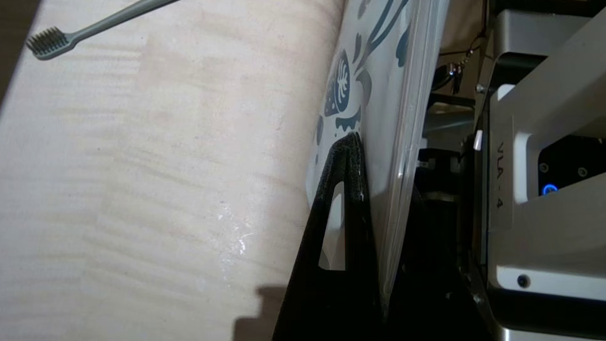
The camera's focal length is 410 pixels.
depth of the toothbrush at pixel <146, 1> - 0.283 meters
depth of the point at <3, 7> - 0.285 meters
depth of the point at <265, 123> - 0.270 meters
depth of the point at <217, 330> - 0.240 meters
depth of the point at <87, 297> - 0.242 meters
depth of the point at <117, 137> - 0.265 meters
